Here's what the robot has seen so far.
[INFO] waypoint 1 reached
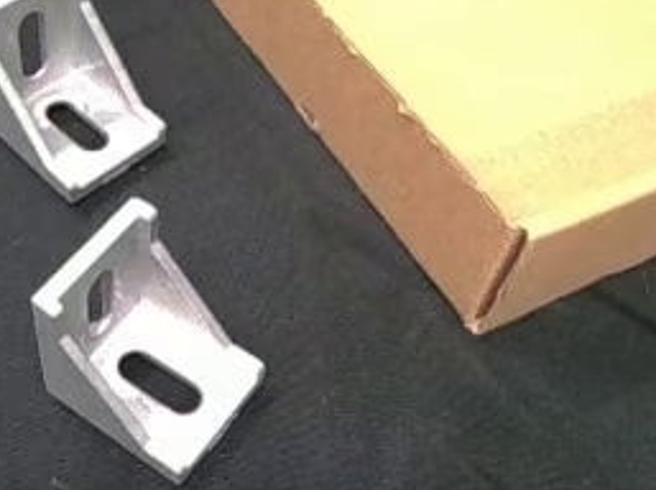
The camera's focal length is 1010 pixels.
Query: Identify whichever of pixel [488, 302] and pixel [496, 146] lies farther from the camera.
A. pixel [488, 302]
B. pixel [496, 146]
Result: B. pixel [496, 146]
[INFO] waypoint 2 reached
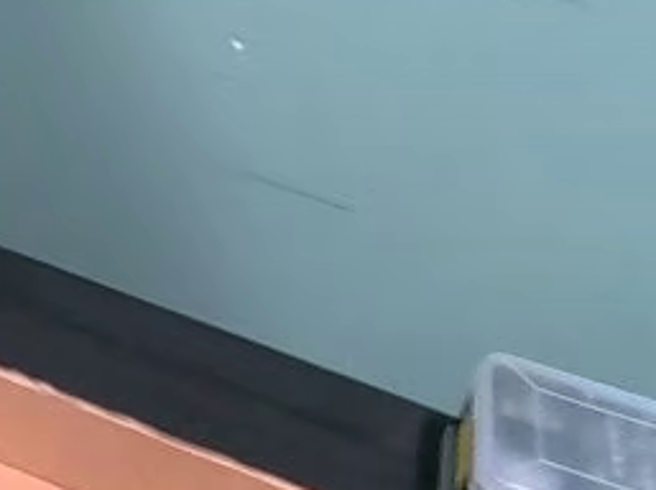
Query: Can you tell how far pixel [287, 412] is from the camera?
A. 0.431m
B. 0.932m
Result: A. 0.431m
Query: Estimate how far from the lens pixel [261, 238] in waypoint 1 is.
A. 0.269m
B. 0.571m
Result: A. 0.269m
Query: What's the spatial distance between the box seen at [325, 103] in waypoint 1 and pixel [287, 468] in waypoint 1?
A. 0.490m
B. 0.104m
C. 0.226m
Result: B. 0.104m
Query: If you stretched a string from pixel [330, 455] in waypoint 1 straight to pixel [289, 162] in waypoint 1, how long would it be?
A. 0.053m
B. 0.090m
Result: B. 0.090m
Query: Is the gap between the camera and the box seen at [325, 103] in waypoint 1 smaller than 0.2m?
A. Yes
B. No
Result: B. No
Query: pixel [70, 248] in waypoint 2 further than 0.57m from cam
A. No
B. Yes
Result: B. Yes
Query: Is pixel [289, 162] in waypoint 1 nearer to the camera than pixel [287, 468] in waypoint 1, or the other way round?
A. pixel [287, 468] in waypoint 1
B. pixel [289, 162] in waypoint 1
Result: A. pixel [287, 468] in waypoint 1
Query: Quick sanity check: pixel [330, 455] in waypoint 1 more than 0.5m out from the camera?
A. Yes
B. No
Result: B. No
